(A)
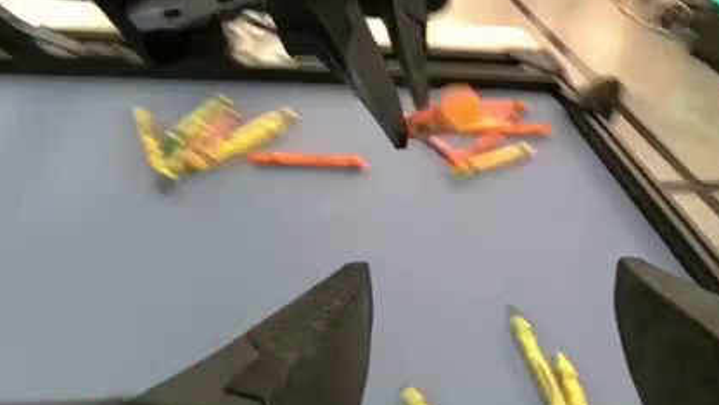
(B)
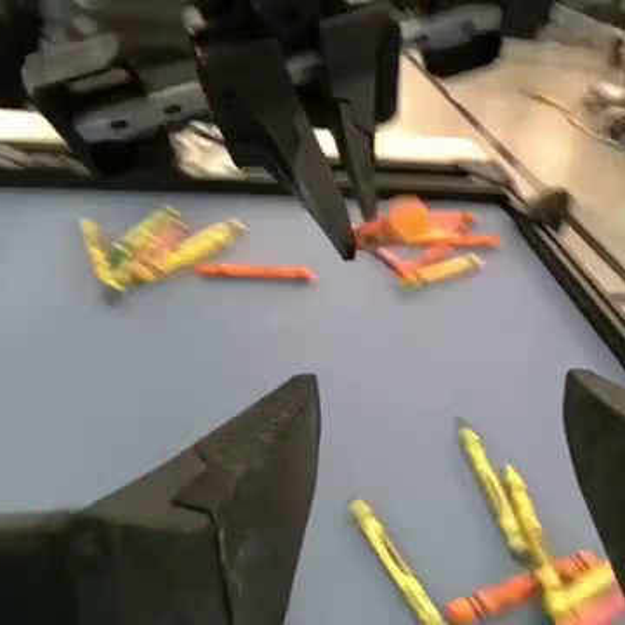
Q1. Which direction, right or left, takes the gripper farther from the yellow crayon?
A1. left

